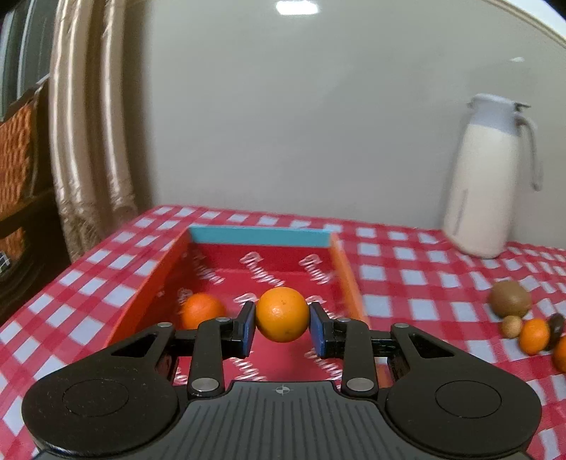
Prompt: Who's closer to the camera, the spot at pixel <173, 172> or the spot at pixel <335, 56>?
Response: The spot at pixel <335, 56>.

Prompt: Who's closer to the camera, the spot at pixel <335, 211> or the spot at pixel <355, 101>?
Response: The spot at pixel <355, 101>.

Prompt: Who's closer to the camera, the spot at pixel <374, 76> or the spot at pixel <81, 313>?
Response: The spot at pixel <81, 313>.

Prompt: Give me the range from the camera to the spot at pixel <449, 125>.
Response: 379 mm.

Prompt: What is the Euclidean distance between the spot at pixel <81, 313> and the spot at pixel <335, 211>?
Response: 450 mm.

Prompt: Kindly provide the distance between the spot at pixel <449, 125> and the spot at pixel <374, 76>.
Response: 165 mm.

